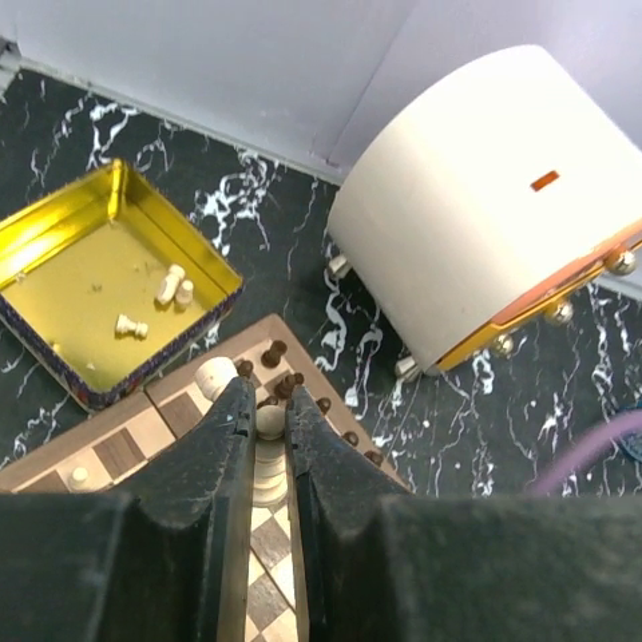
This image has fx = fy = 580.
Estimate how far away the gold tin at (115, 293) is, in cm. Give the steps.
Physical span ≈ 18.3 cm
Endpoints: (36, 202), (172, 359)
Span in the image = √((172 − 36)² + (359 − 202)²) = 208 px
Distance from the camera = focal length × physical span / span in the image = 580 × 18.3 / 208 = 51.0 cm
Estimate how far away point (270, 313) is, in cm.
57.0
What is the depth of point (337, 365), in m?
0.566
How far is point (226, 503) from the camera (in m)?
0.081
